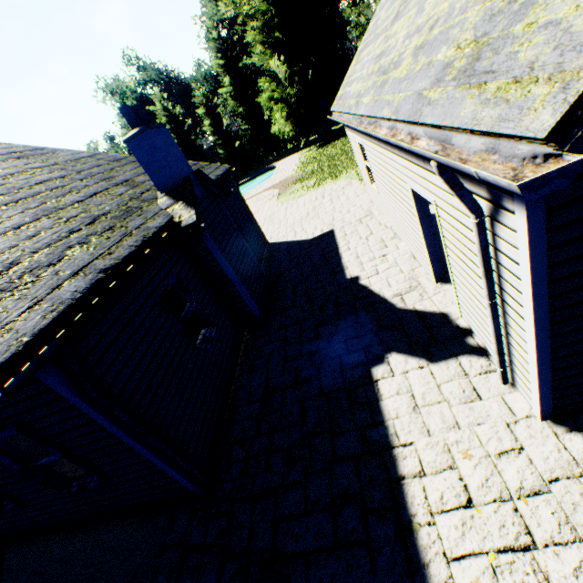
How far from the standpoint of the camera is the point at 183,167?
22.6 feet

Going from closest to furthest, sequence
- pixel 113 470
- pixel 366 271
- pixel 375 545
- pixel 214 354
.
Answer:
pixel 375 545 → pixel 113 470 → pixel 214 354 → pixel 366 271

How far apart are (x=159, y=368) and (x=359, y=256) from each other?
600cm

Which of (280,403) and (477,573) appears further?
(280,403)

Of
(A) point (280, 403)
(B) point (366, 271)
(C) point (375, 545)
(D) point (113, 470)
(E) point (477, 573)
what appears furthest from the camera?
(B) point (366, 271)

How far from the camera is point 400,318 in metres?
5.78

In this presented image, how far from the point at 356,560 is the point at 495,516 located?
1.53 meters

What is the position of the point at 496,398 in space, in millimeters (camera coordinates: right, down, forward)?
(2701, 1414, 3850)

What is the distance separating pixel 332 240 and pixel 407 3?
601 centimetres

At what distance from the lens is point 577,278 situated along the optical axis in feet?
7.98

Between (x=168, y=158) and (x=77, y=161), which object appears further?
(x=77, y=161)

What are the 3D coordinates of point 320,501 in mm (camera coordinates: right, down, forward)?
(377, 2759, 3830)

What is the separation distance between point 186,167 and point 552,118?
23.5 feet

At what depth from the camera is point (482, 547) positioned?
9.35ft

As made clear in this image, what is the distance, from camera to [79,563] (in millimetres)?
4715

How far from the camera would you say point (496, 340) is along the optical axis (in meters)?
3.52

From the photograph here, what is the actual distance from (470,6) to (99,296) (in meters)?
5.20

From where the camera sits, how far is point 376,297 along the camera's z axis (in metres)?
6.63

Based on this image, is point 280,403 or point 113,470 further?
point 280,403

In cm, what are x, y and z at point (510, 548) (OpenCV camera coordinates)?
(208, 244, 276)

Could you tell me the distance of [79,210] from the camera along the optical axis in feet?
18.2

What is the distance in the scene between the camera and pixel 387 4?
25.2ft

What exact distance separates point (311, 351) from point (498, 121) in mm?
5101
